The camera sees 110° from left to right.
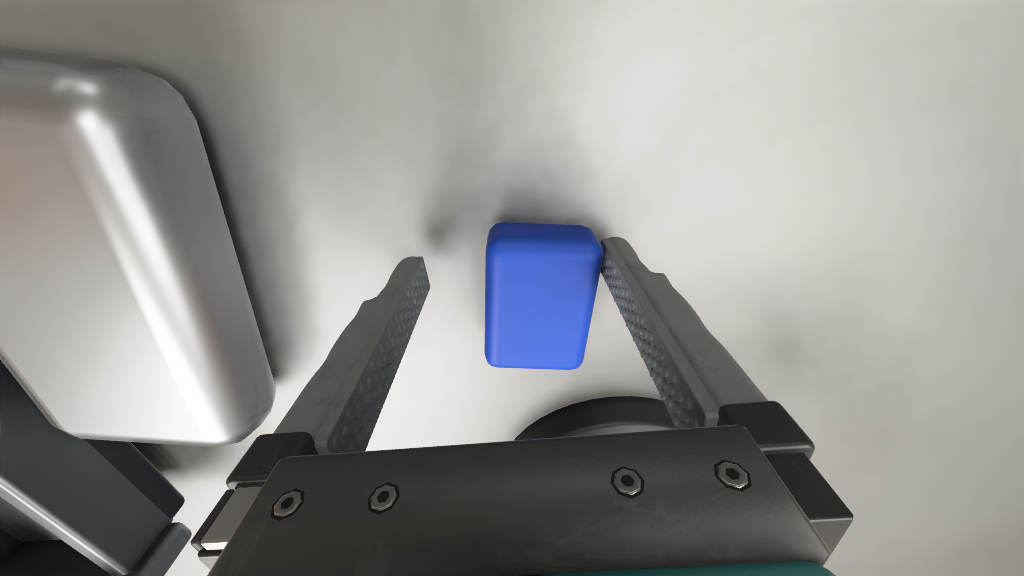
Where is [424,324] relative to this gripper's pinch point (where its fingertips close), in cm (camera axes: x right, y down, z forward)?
(-4.9, 3.2, 3.2)

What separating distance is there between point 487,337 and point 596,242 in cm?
6.6

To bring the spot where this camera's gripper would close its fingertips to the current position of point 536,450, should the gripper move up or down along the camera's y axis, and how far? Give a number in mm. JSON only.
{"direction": "down", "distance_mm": 38}

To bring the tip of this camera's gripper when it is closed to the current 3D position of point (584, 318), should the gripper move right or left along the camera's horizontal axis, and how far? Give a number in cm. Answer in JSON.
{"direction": "right", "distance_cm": 3.2}

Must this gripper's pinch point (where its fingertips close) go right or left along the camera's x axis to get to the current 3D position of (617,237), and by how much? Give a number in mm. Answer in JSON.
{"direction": "right", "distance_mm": 46}

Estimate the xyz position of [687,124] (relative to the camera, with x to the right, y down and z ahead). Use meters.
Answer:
(0.073, -0.068, 0.149)

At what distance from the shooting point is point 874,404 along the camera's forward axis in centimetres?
23.2

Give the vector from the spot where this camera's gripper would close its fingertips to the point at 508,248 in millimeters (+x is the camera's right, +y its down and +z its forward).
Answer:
(-2, -5, -22)

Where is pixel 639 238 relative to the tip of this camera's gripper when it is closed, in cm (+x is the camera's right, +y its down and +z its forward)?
(6.1, -1.3, 0.6)

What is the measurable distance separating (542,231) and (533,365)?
65 mm

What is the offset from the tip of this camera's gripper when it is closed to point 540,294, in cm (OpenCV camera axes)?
(1.2, 1.4, -1.3)

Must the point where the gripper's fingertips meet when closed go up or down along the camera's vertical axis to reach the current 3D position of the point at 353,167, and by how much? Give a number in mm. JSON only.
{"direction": "up", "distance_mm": 41}

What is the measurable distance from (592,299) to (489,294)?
1.78 inches

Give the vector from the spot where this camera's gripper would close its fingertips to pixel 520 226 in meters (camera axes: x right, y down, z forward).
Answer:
(0.003, -0.016, -0.009)

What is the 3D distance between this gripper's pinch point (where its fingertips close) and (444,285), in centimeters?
4.2

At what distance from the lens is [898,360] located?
21.4 cm

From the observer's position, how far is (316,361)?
0.698 feet

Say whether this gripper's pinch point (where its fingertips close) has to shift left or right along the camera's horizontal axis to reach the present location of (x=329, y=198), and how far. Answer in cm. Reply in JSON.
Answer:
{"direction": "left", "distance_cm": 8.3}

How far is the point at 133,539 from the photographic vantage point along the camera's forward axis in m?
0.224

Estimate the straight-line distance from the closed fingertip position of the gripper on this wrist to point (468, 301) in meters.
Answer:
0.039
